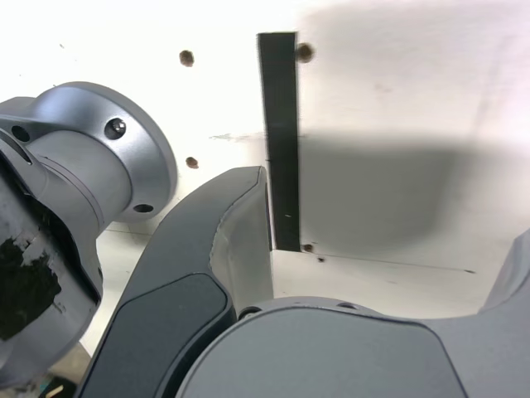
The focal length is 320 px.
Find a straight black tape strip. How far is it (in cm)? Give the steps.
Position in the image: (280, 133)
Opposite edges: (267, 142), (298, 141)
Apparent span = √((298 − 267)² + (142 − 141)²) = 31 px
Real span ≈ 1.9 cm
Depth = focal length × real span ÷ apparent span = 320 × 1.9 ÷ 31 = 19.6 cm
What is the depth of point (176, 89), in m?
0.19
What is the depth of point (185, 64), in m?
0.18
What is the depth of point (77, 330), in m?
0.17
